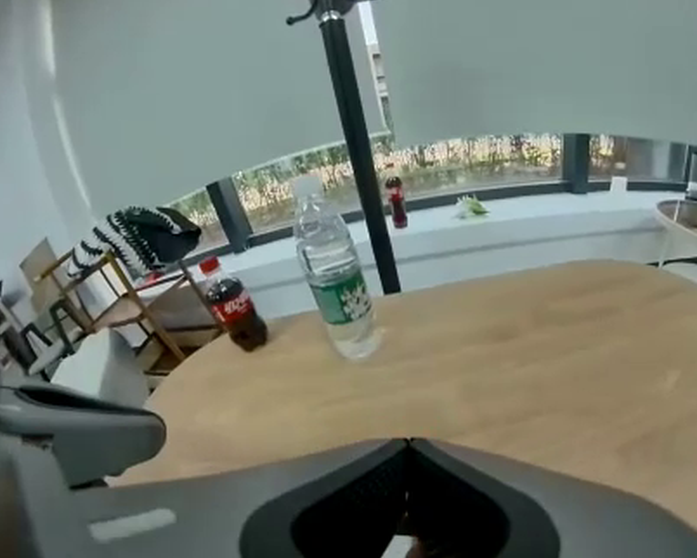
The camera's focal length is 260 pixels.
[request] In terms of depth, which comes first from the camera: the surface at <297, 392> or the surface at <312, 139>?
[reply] The surface at <297, 392>.
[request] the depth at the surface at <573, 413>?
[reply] ~164 millimeters.
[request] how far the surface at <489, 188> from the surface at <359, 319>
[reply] ~1062 millimeters.
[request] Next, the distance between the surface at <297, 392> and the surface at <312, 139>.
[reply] ~971 millimeters.
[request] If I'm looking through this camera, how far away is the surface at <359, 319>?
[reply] ~302 millimeters.
